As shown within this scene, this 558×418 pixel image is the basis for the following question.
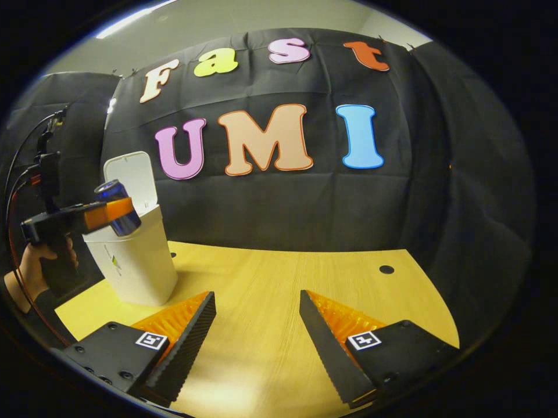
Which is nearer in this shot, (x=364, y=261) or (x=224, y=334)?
(x=224, y=334)

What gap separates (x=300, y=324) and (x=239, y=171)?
0.63 metres

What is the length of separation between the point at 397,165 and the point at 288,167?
41.9 cm

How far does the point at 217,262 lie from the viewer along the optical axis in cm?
64.9

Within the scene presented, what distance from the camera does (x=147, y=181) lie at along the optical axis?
451 millimetres

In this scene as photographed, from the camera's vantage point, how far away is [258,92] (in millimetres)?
644

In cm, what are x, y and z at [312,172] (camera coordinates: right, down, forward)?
(12.3, -15.4, 67.9)

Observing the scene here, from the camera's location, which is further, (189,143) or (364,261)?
(189,143)

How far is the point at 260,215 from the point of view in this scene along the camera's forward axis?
0.76 m

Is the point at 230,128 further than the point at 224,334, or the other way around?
the point at 230,128

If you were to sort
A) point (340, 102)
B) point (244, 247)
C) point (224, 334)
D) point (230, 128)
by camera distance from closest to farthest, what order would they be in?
point (224, 334) → point (340, 102) → point (230, 128) → point (244, 247)

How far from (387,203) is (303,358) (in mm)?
634

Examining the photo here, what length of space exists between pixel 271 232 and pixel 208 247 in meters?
0.30

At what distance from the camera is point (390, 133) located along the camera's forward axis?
584 millimetres

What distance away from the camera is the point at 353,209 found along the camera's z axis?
67.8 cm

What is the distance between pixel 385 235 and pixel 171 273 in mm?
779

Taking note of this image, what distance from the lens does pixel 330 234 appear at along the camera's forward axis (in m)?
0.72

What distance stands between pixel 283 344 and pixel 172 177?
86.2cm

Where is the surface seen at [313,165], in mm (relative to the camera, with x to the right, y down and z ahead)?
(126, -182, 673)

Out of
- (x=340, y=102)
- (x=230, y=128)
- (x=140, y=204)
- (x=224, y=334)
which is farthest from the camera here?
(x=230, y=128)

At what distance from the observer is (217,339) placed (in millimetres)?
286

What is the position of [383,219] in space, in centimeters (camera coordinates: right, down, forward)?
(40.7, 3.6, 66.0)

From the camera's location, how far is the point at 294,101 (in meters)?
0.63
